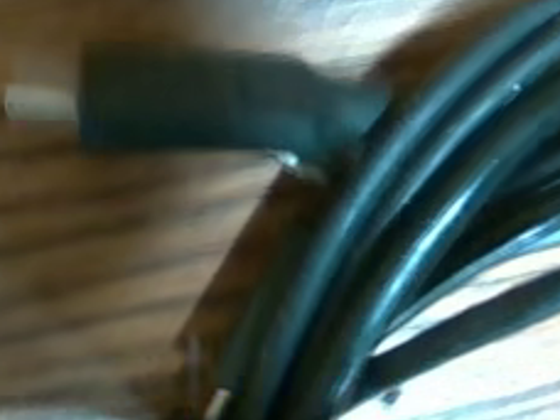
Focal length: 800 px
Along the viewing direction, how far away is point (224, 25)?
approximately 8.5 centimeters
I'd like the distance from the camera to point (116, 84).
approximately 8.3 centimeters
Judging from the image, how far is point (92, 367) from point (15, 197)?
approximately 2.4 centimeters
